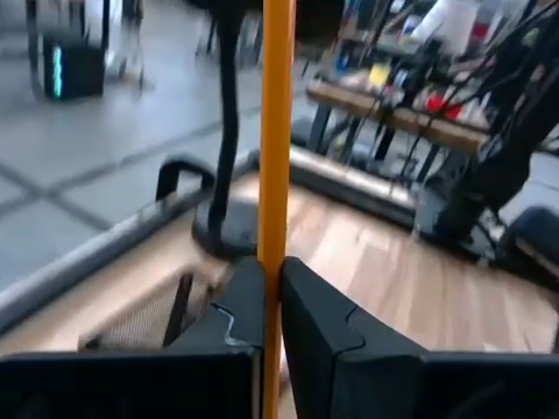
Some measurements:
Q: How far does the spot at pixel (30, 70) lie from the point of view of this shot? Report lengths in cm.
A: Maybe 336.8 centimeters.
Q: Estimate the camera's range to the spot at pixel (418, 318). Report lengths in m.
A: The spot at pixel (418, 318) sits about 0.468 meters away.
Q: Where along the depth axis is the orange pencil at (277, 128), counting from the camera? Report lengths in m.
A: The camera is 0.093 meters from the orange pencil at (277, 128).
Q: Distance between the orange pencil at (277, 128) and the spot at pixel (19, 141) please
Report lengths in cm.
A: Somewhere around 289.2 centimeters.
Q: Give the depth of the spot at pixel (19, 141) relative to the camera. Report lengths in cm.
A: Roughly 236.4 centimeters.
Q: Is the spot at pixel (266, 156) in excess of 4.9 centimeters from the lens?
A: yes
